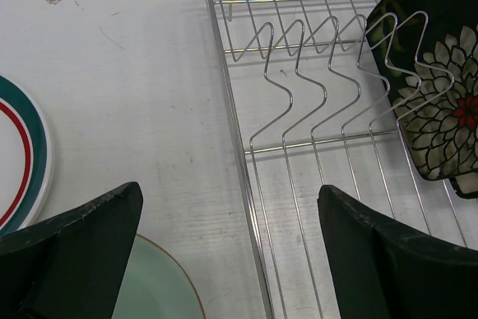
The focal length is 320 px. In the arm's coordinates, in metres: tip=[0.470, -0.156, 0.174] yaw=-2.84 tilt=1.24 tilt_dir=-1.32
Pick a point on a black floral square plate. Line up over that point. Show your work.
Black floral square plate: at (457, 135)
Going straight down, the gripper lands at: (212, 231)
Offset right in the image ≈ 0.207 m
Offset up in the image ≈ 0.077 m
Image right, in the arm's axes = (cos(yaw), sin(yaw)) = (cos(-2.84), sin(-2.84)) = (-0.955, -0.297)
Image up, in the arm's axes = (-sin(yaw), cos(yaw)) = (0.297, -0.955)
Move = offset right × image right + offset up × image up = 0.207 × (-0.955, -0.297) + 0.077 × (0.297, -0.955) = (-0.175, -0.135) m
Target = tip + move = (0.470, -0.156) + (-0.175, -0.135) = (0.295, -0.291) m
Length of the move = √((-0.175)² + (-0.135)²) = 0.221 m
Lined up to begin with (within 0.02 m)? 0.221 ≥ 0.02, so no
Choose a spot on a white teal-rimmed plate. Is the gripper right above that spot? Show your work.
White teal-rimmed plate: at (16, 137)
Going straight down, the gripper lands at: (212, 231)
Offset right in the image ≈ -0.180 m
Offset up in the image ≈ 0.077 m
Image right, in the arm's axes = (cos(yaw), sin(yaw)) = (cos(-2.84), sin(-2.84)) = (-0.955, -0.297)
Image up, in the arm's axes = (-sin(yaw), cos(yaw)) = (0.297, -0.955)
Move = offset right × image right + offset up × image up = -0.180 × (-0.955, -0.297) + 0.077 × (0.297, -0.955) = (0.195, -0.020) m
Target = tip + move = (0.470, -0.156) + (0.195, -0.020) = (0.665, -0.176) m
Length of the move = √(0.195² + (-0.020)²) = 0.196 m
Lined up (within 0.02 m)? 0.196 ≥ 0.02, so no
